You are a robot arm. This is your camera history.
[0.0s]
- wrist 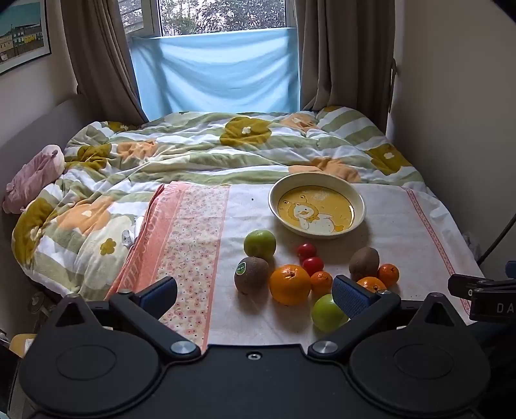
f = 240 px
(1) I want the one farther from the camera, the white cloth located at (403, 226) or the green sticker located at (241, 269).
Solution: The white cloth, by depth.
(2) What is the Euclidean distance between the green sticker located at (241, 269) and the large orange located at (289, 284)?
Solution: Roughly 3.0 inches in a straight line.
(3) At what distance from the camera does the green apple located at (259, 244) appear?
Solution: The camera is 15.2 inches from the green apple located at (259, 244).
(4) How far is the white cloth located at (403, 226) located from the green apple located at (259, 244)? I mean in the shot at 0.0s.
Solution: 12.7 inches or so.
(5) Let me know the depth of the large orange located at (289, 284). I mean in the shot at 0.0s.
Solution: It's 12.8 inches away.
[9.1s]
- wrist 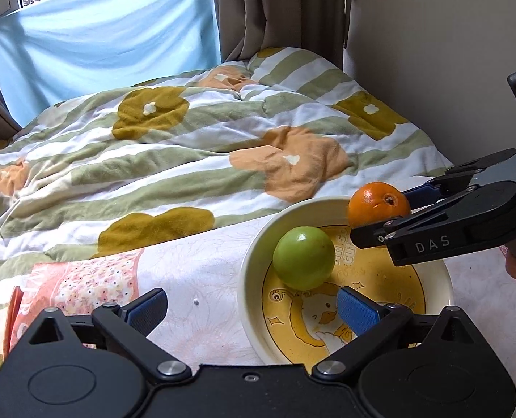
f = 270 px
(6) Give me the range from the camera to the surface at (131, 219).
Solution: That's 21.0 inches.
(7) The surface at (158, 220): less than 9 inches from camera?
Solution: No.
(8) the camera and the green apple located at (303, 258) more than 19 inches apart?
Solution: No.
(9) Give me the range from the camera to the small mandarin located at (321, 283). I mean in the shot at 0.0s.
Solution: Estimated at 13.5 inches.
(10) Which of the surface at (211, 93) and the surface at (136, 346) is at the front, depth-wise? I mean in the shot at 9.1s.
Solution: The surface at (136, 346).
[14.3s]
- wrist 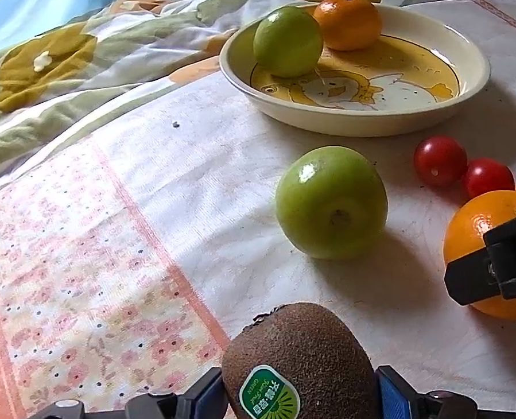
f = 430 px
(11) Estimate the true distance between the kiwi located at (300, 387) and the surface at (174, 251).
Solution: Around 5.1 inches, point to point.
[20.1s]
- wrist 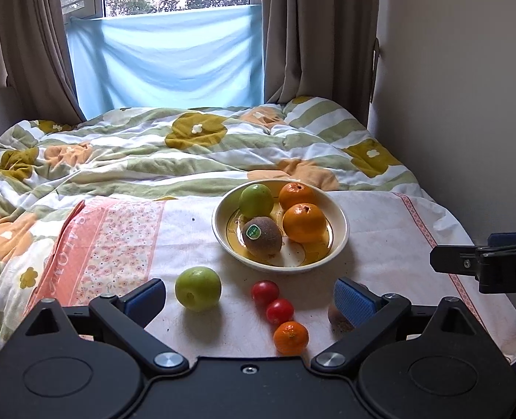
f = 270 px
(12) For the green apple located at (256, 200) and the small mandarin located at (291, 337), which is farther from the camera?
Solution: The green apple is deeper.
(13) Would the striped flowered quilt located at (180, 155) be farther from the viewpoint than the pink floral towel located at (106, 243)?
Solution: Yes.
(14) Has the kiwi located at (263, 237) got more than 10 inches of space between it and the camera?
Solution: Yes.
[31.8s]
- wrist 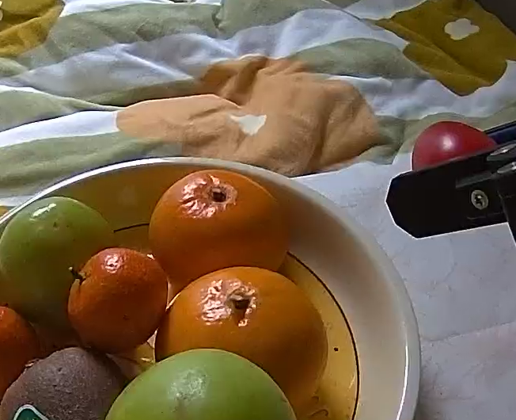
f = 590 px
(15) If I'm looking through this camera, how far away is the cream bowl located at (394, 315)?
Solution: Approximately 8.8 inches.
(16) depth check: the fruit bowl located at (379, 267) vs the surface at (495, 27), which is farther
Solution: The surface at (495, 27), by depth.
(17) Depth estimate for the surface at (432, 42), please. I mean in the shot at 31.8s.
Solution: I'd say 32.3 inches.
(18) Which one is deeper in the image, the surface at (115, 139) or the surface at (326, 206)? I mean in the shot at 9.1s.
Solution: The surface at (115, 139), by depth.
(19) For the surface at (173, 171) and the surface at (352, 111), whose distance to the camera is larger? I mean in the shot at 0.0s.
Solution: The surface at (352, 111) is further away.
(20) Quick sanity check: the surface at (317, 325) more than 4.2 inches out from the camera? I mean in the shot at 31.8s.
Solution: Yes.
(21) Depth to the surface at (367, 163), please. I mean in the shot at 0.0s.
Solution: 36.1 inches from the camera.
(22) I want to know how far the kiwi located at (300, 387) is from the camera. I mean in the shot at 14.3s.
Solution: Roughly 4.6 inches.
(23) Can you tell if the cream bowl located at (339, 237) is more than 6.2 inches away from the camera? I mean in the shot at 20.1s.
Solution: Yes.
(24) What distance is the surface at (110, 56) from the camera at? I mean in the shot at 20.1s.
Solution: Approximately 49.7 inches.
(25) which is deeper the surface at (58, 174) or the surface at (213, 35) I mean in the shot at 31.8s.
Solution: The surface at (213, 35) is further.
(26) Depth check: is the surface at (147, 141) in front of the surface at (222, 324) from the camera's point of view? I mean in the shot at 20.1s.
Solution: No.
